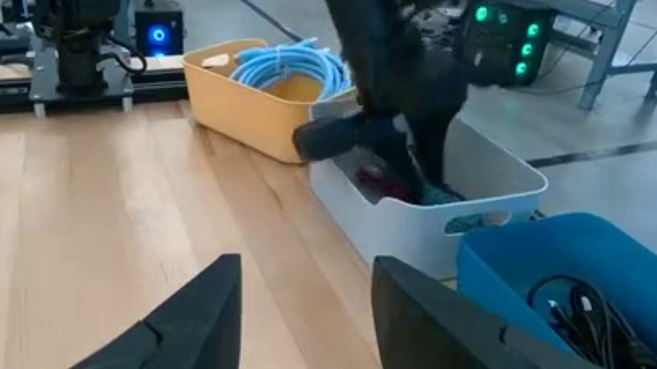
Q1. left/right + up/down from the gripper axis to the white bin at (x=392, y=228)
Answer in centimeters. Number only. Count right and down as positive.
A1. [+8.2, +10.3]

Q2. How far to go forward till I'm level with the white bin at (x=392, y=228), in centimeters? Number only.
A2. 24.6

